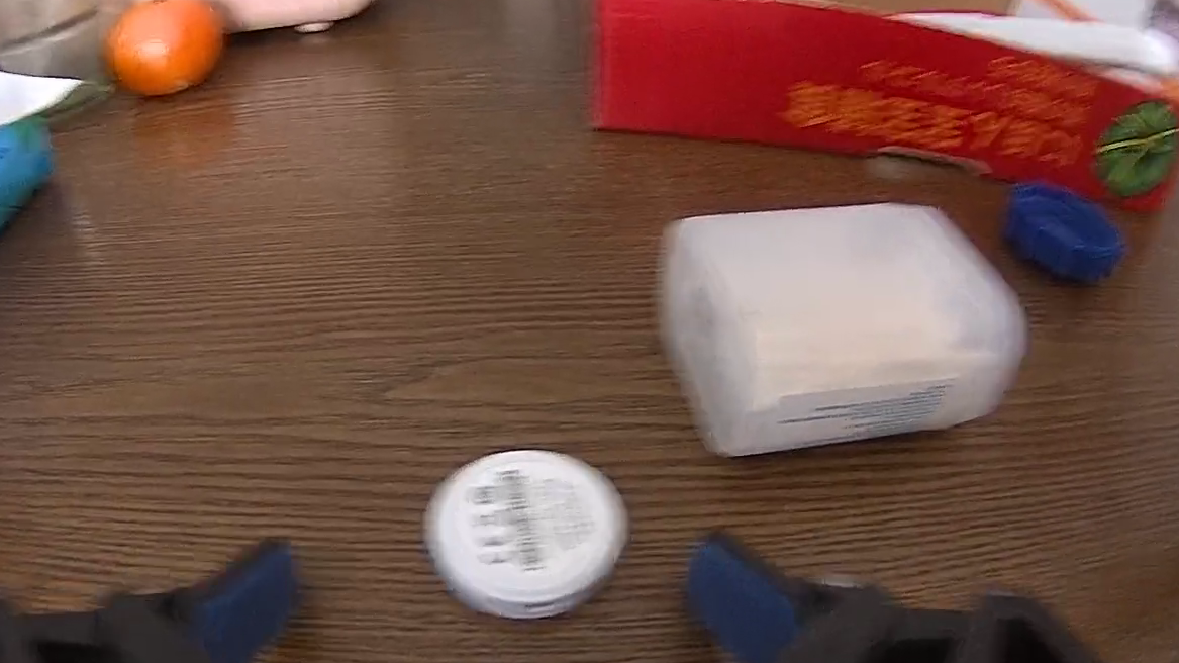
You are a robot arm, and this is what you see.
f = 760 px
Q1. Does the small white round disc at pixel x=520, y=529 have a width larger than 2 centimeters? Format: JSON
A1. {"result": true}

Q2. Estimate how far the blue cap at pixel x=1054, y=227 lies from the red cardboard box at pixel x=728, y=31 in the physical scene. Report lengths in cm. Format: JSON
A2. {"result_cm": 15.3}

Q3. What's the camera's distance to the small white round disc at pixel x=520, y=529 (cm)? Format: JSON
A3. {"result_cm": 15.9}

